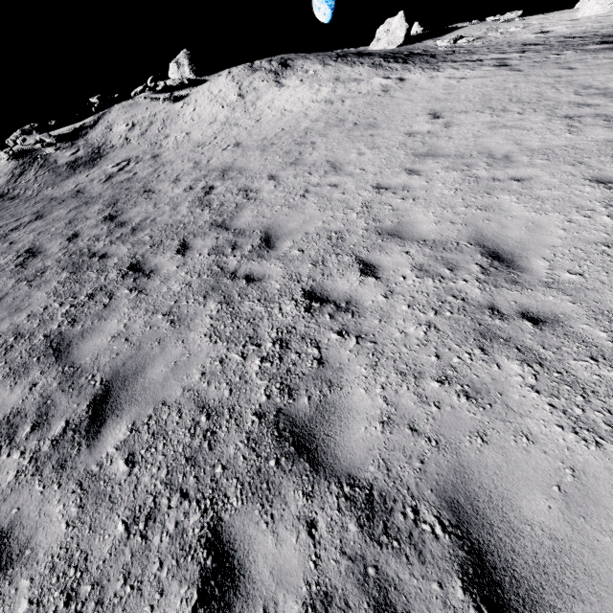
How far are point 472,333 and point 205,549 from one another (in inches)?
136

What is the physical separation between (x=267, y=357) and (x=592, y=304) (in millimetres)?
4005

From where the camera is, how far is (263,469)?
9.39 feet

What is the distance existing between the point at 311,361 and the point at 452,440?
1.68 metres

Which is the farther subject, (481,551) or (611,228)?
(611,228)

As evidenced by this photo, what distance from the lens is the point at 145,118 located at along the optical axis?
65.1ft

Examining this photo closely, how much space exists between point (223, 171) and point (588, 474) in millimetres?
11628

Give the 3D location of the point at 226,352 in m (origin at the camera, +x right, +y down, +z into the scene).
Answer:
(-1.07, 0.62, 4.09)

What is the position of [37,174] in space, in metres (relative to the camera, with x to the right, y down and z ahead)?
(-13.27, -6.51, 15.14)

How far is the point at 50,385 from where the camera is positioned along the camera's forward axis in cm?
410

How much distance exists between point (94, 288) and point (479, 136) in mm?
10329

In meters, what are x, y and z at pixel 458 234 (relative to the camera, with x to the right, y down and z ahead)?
(2.63, -1.25, 5.31)

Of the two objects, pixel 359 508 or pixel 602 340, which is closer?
pixel 359 508

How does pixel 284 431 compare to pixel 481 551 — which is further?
pixel 284 431

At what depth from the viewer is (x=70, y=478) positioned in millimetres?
3051

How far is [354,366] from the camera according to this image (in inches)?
141

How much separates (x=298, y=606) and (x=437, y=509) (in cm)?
123

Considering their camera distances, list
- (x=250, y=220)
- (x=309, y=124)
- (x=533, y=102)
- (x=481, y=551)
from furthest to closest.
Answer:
(x=309, y=124)
(x=533, y=102)
(x=250, y=220)
(x=481, y=551)

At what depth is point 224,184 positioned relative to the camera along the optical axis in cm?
980

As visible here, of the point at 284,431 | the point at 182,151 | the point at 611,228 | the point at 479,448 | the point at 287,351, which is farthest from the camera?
the point at 182,151

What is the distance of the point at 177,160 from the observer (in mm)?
13562

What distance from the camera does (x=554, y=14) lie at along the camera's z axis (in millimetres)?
25766

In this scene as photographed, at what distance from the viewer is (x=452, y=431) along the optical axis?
9.35 ft
